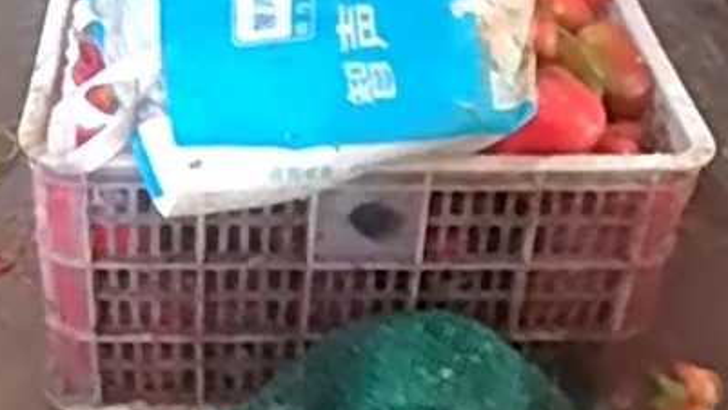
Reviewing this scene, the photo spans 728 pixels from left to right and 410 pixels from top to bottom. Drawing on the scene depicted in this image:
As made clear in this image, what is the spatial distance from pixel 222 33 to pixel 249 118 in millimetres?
62

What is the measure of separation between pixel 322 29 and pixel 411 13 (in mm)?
64

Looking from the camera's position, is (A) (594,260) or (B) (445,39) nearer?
(B) (445,39)

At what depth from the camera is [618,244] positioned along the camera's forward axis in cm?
99.2

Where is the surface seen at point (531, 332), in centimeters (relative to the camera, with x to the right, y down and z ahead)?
(13.7, 10.5, 105.6)

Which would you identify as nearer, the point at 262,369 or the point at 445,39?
the point at 445,39

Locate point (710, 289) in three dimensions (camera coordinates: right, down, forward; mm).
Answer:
(344, 83, 1282)

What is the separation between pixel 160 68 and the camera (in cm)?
87.0

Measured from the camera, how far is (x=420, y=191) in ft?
3.048

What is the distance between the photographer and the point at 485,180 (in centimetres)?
93.0

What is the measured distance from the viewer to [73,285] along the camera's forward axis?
38.90 inches

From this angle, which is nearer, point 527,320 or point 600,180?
point 600,180

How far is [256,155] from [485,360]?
0.234m

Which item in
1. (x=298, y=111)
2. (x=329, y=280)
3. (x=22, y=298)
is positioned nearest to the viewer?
(x=298, y=111)

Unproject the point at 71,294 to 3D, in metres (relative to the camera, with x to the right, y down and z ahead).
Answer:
(-0.232, 0.071, 0.992)

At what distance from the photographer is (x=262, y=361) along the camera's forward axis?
3.407 feet

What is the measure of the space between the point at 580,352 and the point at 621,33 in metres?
0.281

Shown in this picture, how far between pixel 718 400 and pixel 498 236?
0.295 meters

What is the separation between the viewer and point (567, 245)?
3.255 ft

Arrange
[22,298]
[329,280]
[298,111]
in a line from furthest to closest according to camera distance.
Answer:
[22,298] > [329,280] > [298,111]

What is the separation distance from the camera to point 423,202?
37.03 inches

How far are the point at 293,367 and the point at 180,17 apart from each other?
0.310 m

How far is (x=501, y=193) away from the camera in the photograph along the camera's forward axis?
0.943 m
